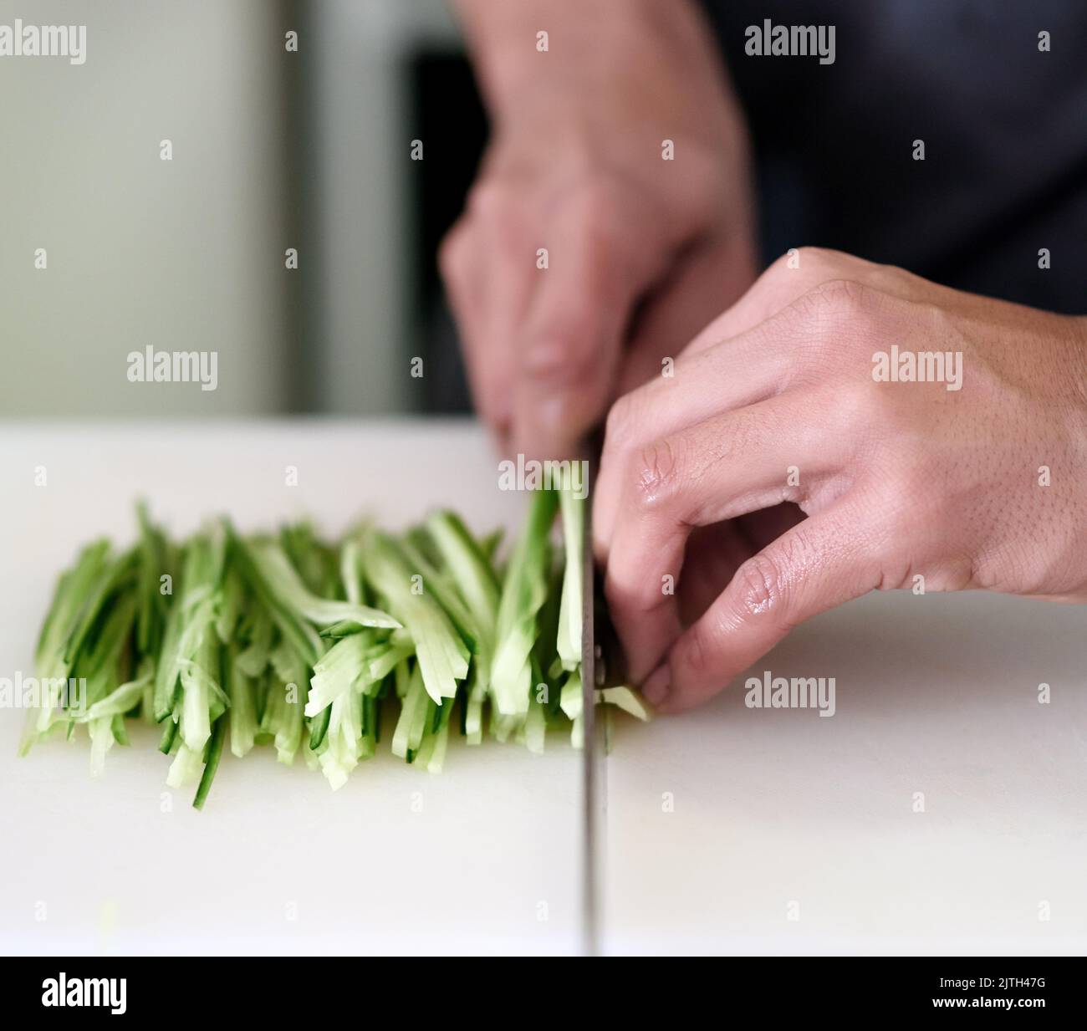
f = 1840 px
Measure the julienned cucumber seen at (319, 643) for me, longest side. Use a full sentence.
Lengthwise, the julienned cucumber seen at (319, 643) comes in at around 155 millimeters.
